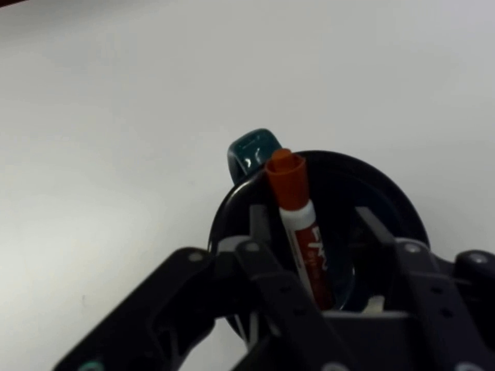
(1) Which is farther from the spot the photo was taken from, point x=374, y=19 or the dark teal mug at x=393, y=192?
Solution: Of point x=374, y=19 and the dark teal mug at x=393, y=192, the more remote from the camera is point x=374, y=19.
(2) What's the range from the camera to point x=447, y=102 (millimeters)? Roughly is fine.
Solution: The distance between the lens and point x=447, y=102 is 307 mm.
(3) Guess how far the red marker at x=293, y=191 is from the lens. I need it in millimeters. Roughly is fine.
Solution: The distance between the lens and the red marker at x=293, y=191 is 148 mm.
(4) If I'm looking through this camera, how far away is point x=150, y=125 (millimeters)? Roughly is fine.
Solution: Point x=150, y=125 sits 294 mm from the camera.
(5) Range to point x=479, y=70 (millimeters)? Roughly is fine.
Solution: Point x=479, y=70 has a depth from the camera of 317 mm.
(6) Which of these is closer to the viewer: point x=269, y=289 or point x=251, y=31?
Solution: Looking at point x=269, y=289 and point x=251, y=31, the camera sits closer to point x=269, y=289.
